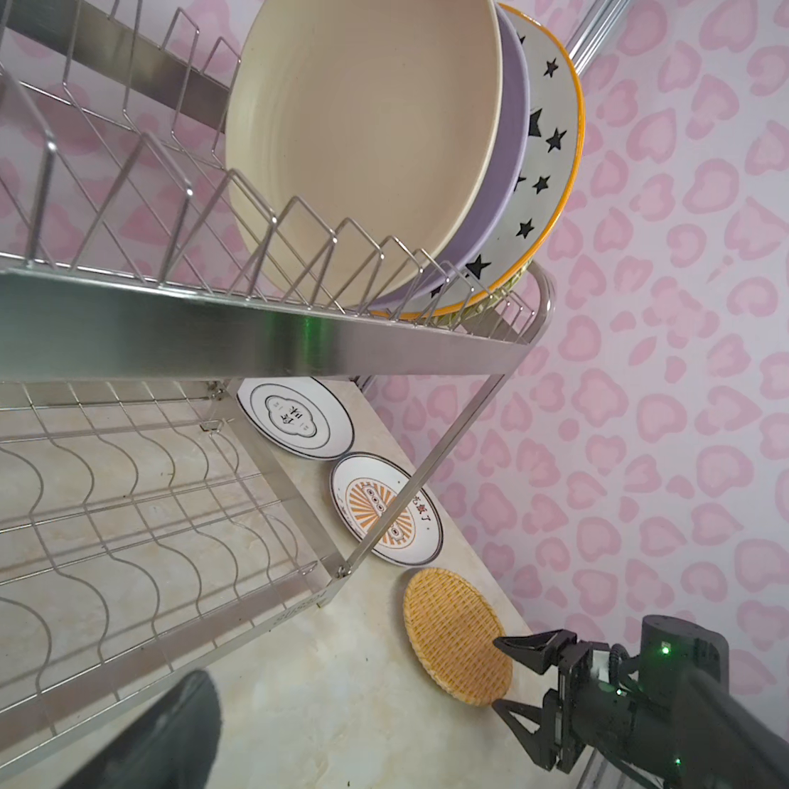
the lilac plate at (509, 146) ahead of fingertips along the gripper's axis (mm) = 244
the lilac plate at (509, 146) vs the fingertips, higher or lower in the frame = higher
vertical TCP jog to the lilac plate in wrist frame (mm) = up: 99
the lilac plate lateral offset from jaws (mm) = right: 42
